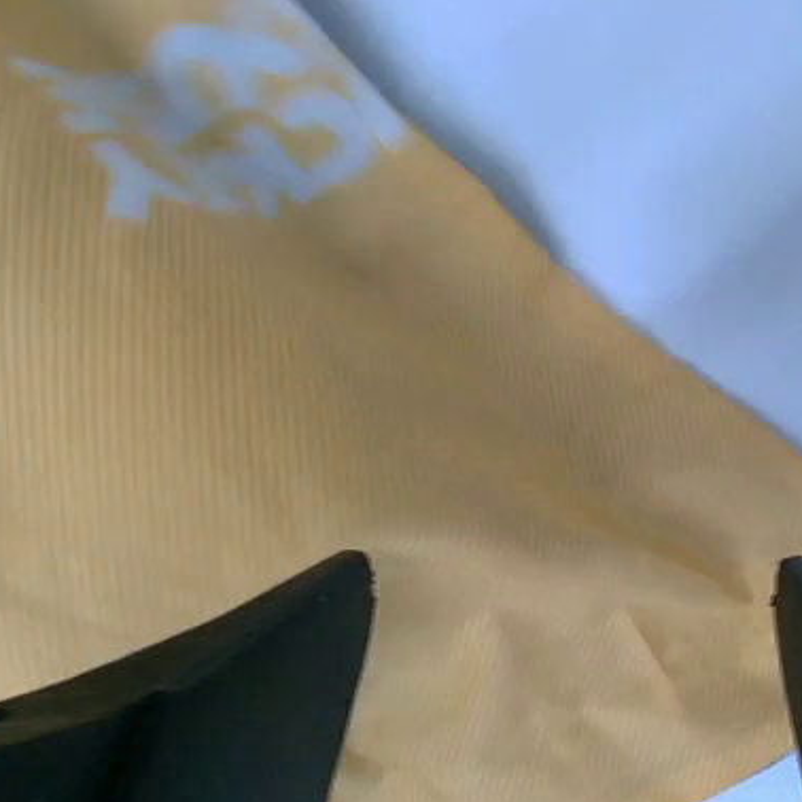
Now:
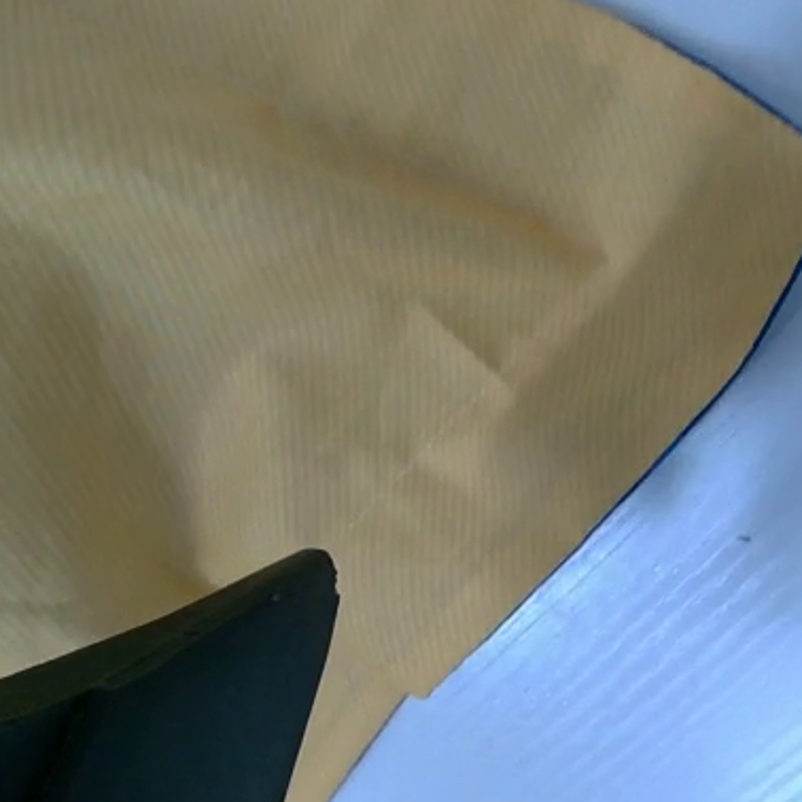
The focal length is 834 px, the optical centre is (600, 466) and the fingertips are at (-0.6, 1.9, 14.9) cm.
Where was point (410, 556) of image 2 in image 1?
[562, 785]
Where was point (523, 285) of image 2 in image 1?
[699, 610]
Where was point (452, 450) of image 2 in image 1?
[613, 714]
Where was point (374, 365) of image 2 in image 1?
[573, 640]
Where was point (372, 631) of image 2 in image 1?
out of view
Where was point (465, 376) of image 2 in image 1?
[638, 663]
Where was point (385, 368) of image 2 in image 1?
[580, 643]
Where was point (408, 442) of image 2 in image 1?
[579, 699]
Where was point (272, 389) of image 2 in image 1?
[495, 641]
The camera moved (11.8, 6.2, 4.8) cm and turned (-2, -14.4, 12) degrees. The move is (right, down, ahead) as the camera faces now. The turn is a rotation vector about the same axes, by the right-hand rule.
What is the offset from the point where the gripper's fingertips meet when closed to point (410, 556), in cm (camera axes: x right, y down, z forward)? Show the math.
Match in image 1: (562, 785)
Lens distortion: small
With the camera's turn undone = (562, 785) rotated by (2, 14.4, -12) degrees = (838, 740)
Disparity in x = 838 − 410 = 428 px
Pixels from centre = 838 − 600 = 238 px
Depth = (focal length × move right − pixels from centre × move ahead) ÷ disparity = (834 × 11.8 − 238 × 4.8) ÷ 428 = (9841.2 − 1142.4) ÷ 428 = 8698.8 ÷ 428 = 20.3 cm
Right of the camera = (x − centre x) × depth ÷ focal length = (410 − 600) × 20.3 ÷ 834 = -4.6 cm
Down from the camera = (y − centre y) × depth ÷ focal length = (556 − 466) × 20.3 ÷ 834 = 2.2 cm
From the fingertips = (right, down, depth) − fingertips = (-4.6, 2.2, 20.3) − (-0.6, 1.9, 14.9) = (-4.0, 0.3, 5.4) cm
Between the fingers? no
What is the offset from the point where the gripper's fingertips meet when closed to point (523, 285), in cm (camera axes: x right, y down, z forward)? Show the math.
Match in image 1: (699, 610)
Lens distortion: small
With the camera's turn undone = (699, 610) rotated by (2, 14.4, -12) degrees = (948, 541)
Disparity in x = 948 − 523 = 425 px
Pixels from centre = 948 − 600 = 348 px
Depth = (focal length × move right − pixels from centre × move ahead) ÷ disparity = (834 × 11.8 − 348 × 4.8) ÷ 425 = (9841.2 − 1670.4) ÷ 425 = 8170.8 ÷ 425 = 19.2 cm
Right of the camera = (x − centre x) × depth ÷ focal length = (523 − 600) × 19.2 ÷ 834 = -1.8 cm
Down from the camera = (y − centre y) × depth ÷ focal length = (285 − 466) × 19.2 ÷ 834 = -4.2 cm
From the fingertips = (right, down, depth) − fingertips = (-1.8, -4.2, 19.2) − (-0.6, 1.9, 14.9) = (-1.2, -6.1, 4.3) cm
Between the fingers? no
